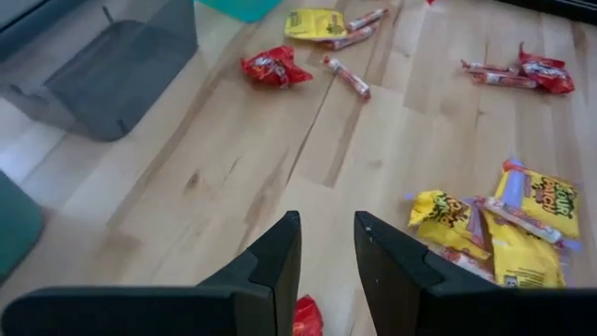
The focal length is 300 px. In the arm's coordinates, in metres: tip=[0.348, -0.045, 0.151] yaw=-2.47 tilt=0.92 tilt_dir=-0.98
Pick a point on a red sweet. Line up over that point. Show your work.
Red sweet: pixel (307, 315)
Going straight down, the gripper lands at: (292, 299)
Gap right in the picture ≈ 0.010 m
Gap up in the picture ≈ -0.013 m
Picture right, in the arm's axes = (cos(yaw), sin(yaw)) = (cos(-2.47), sin(-2.47)) = (-0.783, -0.622)
Picture up, in the arm's axes = (-sin(yaw), cos(yaw)) = (0.622, -0.783)
Move = gap right × picture right + gap up × picture up = 0.010 × (-0.783, -0.622) + (-0.013) × (0.622, -0.783) = (-0.016, 0.004) m
Goal = tip + move = (0.348, -0.045) + (-0.016, 0.004) = (0.332, -0.041) m
Length of the move = √((-0.016)² + 0.004²) = 0.016 m
Lined up before moving (within 0.02 m)? 0.016 < 0.02, so yes
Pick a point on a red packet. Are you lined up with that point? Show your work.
Red packet: pixel (272, 67)
Going straight down, the gripper lands at: (292, 299)
Gap right in the picture ≈ -0.029 m
Gap up in the picture ≈ 0.235 m
Picture right, in the arm's axes = (cos(yaw), sin(yaw)) = (cos(-2.47), sin(-2.47)) = (-0.783, -0.622)
Picture up, in the arm's axes = (-sin(yaw), cos(yaw)) = (0.622, -0.783)
Move = gap right × picture right + gap up × picture up = -0.029 × (-0.783, -0.622) + 0.235 × (0.622, -0.783) = (0.169, -0.166) m
Goal = tip + move = (0.348, -0.045) + (0.169, -0.166) = (0.517, -0.211) m
Length of the move = √(0.169² + (-0.166)²) = 0.237 m
Lined up (within 0.02 m)? 0.237 ≥ 0.02, so no
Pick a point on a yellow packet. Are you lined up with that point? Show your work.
Yellow packet: pixel (316, 23)
Going straight down, the gripper lands at: (292, 299)
Gap right in the picture ≈ 0.024 m
Gap up in the picture ≈ 0.339 m
Picture right, in the arm's axes = (cos(yaw), sin(yaw)) = (cos(-2.47), sin(-2.47)) = (-0.783, -0.622)
Picture up, in the arm's axes = (-sin(yaw), cos(yaw)) = (0.622, -0.783)
Move = gap right × picture right + gap up × picture up = 0.024 × (-0.783, -0.622) + 0.339 × (0.622, -0.783) = (0.192, -0.280) m
Goal = tip + move = (0.348, -0.045) + (0.192, -0.280) = (0.540, -0.325) m
Length of the move = √(0.192² + (-0.280)²) = 0.340 m
Lined up (within 0.02 m)? 0.340 ≥ 0.02, so no
